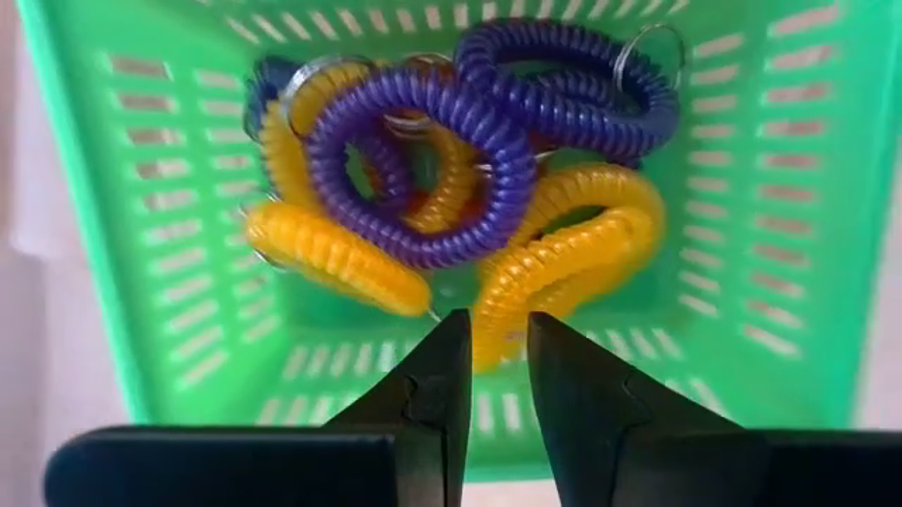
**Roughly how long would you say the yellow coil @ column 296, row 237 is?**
At its longest, the yellow coil @ column 296, row 237 measures roughly 1.8 inches.

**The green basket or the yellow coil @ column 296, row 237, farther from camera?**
Of the green basket and the yellow coil @ column 296, row 237, the one with the larger depth is the green basket.

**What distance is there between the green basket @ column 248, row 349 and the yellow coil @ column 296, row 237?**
The direct distance between the green basket @ column 248, row 349 and the yellow coil @ column 296, row 237 works out to 1.9 inches.

